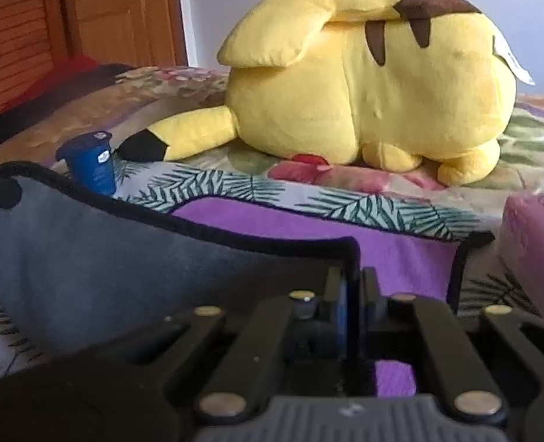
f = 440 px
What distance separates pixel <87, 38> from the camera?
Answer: about 1335 millimeters
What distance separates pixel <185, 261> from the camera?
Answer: about 173 millimeters
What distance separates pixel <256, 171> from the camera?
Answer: about 502 millimeters
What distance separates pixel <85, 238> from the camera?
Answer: about 192 millimeters
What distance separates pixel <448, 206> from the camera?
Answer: about 398 millimeters
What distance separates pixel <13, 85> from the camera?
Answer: about 735 millimeters
